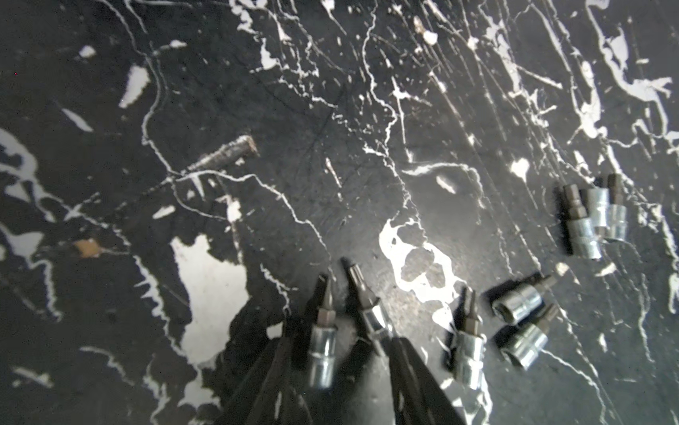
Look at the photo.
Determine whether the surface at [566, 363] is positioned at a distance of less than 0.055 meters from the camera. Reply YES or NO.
NO.

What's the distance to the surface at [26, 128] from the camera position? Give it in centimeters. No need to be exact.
9 centimeters.

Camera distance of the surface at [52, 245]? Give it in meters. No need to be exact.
0.09 meters.

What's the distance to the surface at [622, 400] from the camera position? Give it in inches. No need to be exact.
5 inches.

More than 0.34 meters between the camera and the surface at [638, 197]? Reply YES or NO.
NO.

